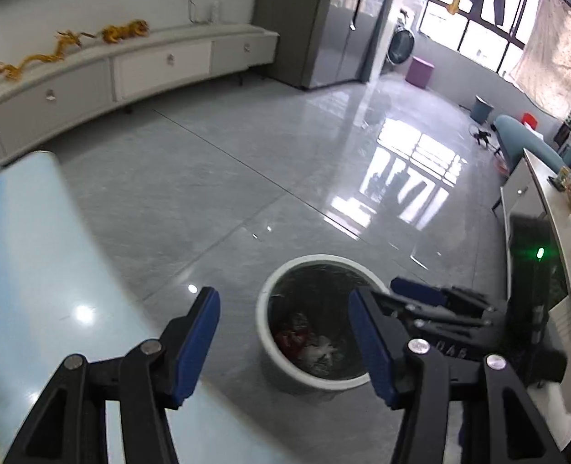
1. How far from the camera would you say the white-rimmed trash bin @ (263,329) is? In cm, please. Number only.
39.8
2. what is distance of the grey tile floor @ (244,167) to the camera
In cm, please. Number only.
108.8
3. Compute the depth of the red snack wrapper @ (291,334) in camera coordinates. In cm, please. Number only.
57.5
4. What is the distance between the camera and the white crumpled tissue @ (322,349)? In cm, please. Number only.
56.2
5. Depth estimate for the long white sideboard @ (152,67), please. In cm, please. Number only.
107.2
6. Are the camera and point (98,90) separated by more than 190 cm?
No.
7. For this image, determine the depth of point (237,363). In cm, please. Number only.
59.8
